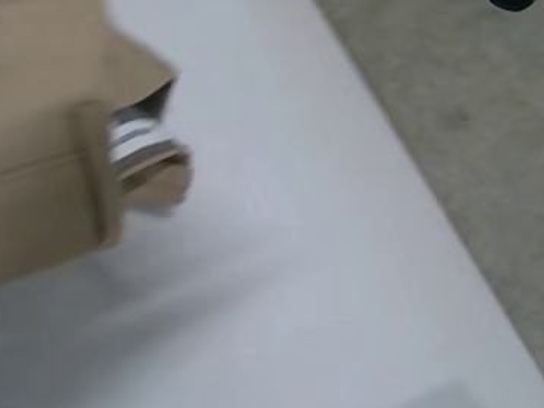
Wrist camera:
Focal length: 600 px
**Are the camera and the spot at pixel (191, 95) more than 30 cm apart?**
yes

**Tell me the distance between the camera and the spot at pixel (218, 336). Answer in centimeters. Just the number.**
36

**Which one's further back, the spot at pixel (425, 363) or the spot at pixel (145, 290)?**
spot at pixel (425, 363)

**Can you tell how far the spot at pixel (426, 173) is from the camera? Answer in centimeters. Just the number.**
73

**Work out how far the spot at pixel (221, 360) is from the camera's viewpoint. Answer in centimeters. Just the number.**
35

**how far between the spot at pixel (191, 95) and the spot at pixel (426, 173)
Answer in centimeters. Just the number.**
38

